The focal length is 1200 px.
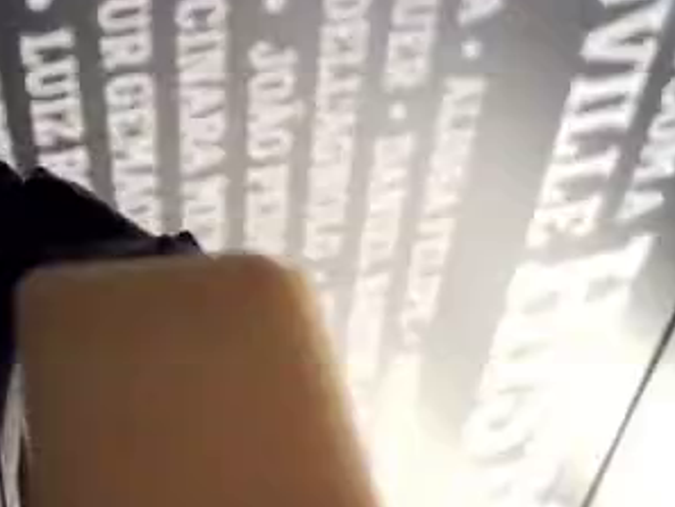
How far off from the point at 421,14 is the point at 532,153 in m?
0.165

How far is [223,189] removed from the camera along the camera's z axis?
766mm

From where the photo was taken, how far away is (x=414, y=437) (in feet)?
3.420

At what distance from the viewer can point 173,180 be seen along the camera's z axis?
745 millimetres

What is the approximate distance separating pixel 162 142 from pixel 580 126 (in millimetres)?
288

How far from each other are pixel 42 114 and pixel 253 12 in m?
0.131

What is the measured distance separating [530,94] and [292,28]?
7.19 inches

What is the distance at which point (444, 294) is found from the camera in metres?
0.922

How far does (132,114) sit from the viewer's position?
2.274 feet

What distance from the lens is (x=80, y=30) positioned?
63.7 cm

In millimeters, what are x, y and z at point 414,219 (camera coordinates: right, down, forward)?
(52, -23, 848)

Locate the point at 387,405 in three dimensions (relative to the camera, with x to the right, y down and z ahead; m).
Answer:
(0.041, 0.125, 0.999)

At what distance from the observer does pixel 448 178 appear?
0.829 meters

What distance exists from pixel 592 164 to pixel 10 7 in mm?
432

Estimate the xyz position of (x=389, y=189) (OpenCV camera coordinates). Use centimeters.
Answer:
(3.4, -4.2, 81.8)

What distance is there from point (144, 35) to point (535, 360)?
503 mm

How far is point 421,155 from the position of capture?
804 mm

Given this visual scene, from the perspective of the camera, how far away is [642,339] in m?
1.058
